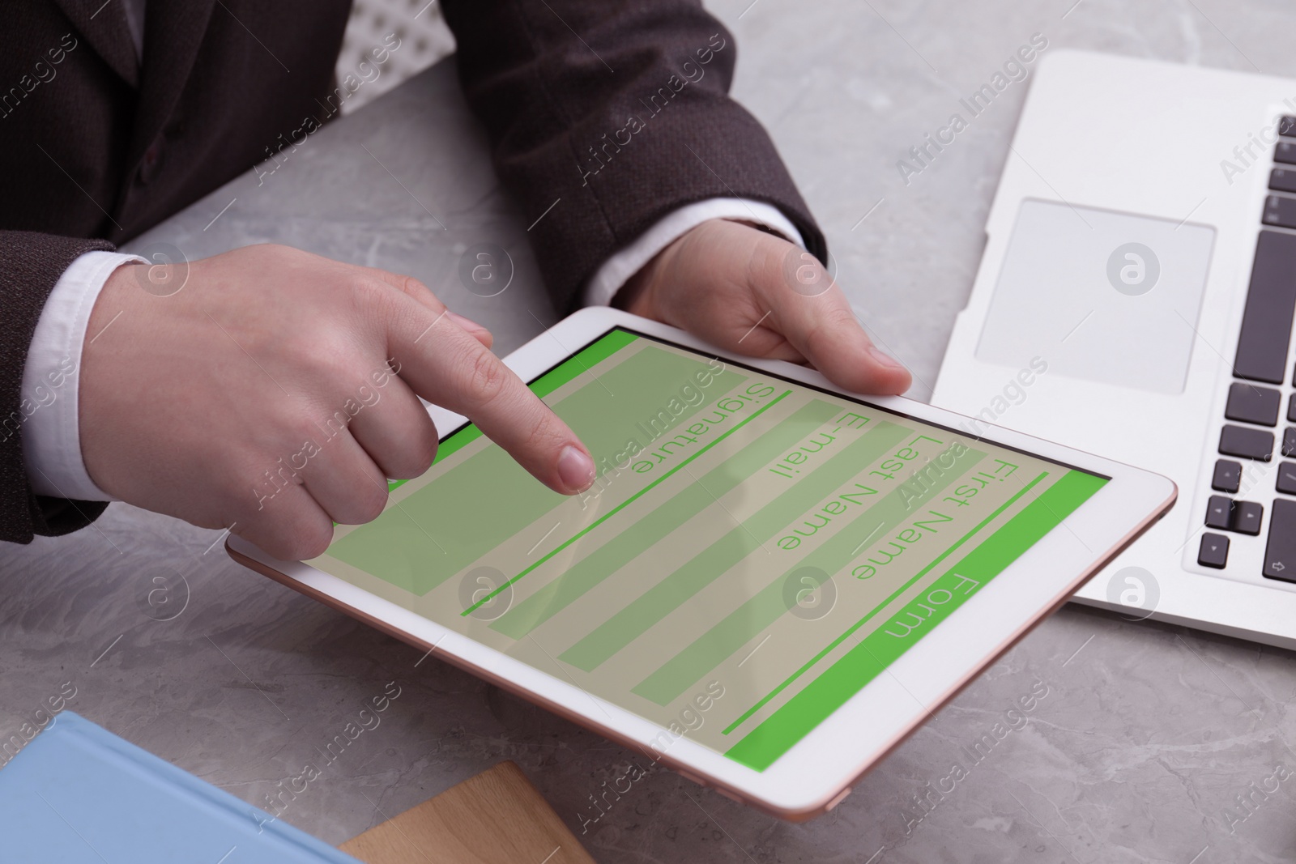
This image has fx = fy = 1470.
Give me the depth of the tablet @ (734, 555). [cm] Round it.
40 cm
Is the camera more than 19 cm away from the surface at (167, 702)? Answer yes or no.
yes
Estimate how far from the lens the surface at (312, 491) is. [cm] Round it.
42 cm
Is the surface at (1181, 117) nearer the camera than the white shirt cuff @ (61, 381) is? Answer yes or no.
no
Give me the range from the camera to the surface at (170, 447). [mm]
418 mm
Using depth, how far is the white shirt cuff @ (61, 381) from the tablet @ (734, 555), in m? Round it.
0.20 m
